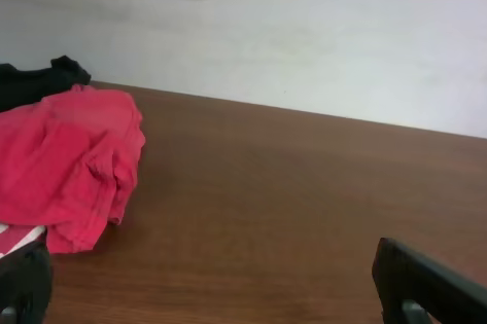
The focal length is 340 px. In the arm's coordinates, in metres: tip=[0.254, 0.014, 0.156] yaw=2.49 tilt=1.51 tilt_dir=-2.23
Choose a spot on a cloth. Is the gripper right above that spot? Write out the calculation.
Cloth: at (30, 169)
Where the gripper would land: below the image
Gap right in the image ≈ -0.145 m
Gap up in the image ≈ 0.176 m
Image right, in the arm's axes = (cos(yaw), sin(yaw)) = (cos(2.49), sin(2.49)) = (-0.795, 0.606)
Image up, in the arm's axes = (-sin(yaw), cos(yaw)) = (-0.606, -0.795)
Move = gap right · image right + gap up · image up = -0.145 · (-0.795, 0.606) + 0.176 · (-0.606, -0.795) = (0.009, -0.228) m
New position = tip + move = (0.254, 0.014) + (0.009, -0.228) = (0.263, -0.214) m
Length of the move = √(0.009² + (-0.228)²) = 0.228 m
Lined up (within 0.02 m)? 0.228 ≥ 0.02, so no
